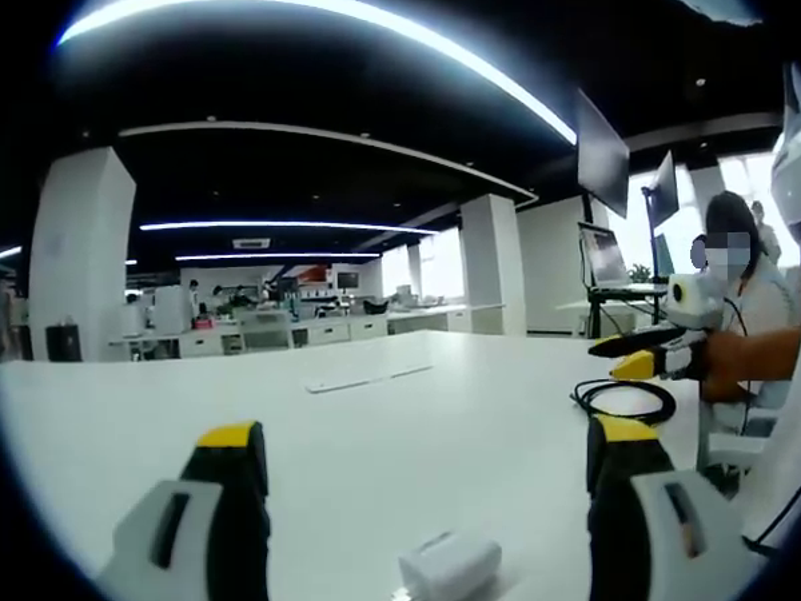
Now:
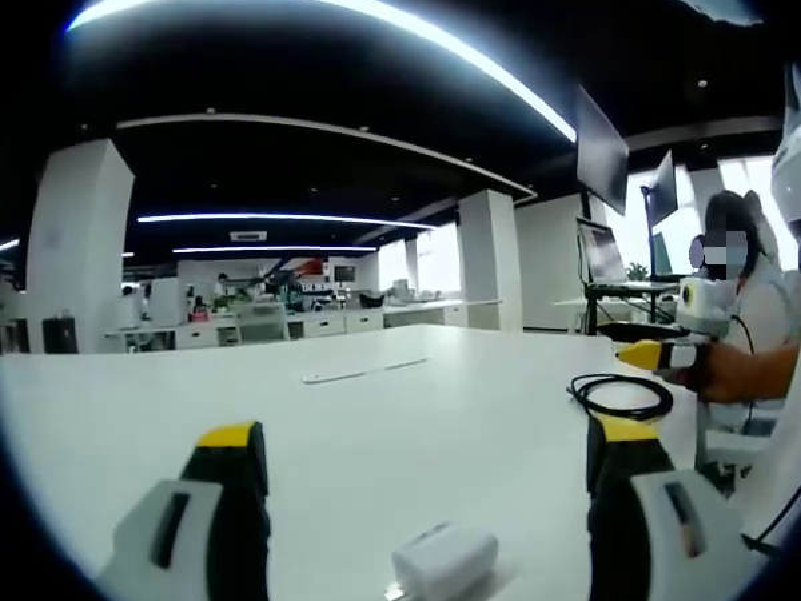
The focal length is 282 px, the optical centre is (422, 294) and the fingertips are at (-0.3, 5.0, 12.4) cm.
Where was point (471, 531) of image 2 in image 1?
[474, 538]
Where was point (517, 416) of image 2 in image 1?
[520, 422]
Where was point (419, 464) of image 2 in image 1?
[424, 472]
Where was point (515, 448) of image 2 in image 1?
[519, 454]
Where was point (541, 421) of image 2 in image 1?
[544, 427]
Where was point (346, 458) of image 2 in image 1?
[352, 467]
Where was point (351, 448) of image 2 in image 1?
[357, 456]
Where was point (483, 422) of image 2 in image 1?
[487, 429]
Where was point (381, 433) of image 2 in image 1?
[386, 442]
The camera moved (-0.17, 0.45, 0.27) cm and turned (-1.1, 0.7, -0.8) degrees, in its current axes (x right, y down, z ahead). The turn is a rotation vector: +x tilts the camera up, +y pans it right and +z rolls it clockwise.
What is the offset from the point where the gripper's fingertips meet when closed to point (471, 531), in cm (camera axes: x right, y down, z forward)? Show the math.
Match in image 1: (474, 538)
Lens distortion: too large to triangulate
Depth ≈ 13.9 cm
Right of the camera ≈ 3.3 cm
Down from the camera ≈ 16.1 cm
From the fingertips = (right, down, depth) − fingertips = (3.3, 16.1, 13.9) − (-0.3, 5.0, 12.4) = (3.6, 11.1, 1.5) cm
Between the fingers? no
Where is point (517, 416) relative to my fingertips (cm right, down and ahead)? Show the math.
Match in image 1: (520, 422)
Lens distortion: too large to triangulate
Depth ≈ 32.1 cm
Right of the camera ≈ 12.0 cm
Down from the camera ≈ 15.5 cm
From the fingertips = (right, down, depth) − fingertips = (12.0, 15.5, 32.1) − (-0.3, 5.0, 12.4) = (12.3, 10.5, 19.7) cm
Between the fingers? no
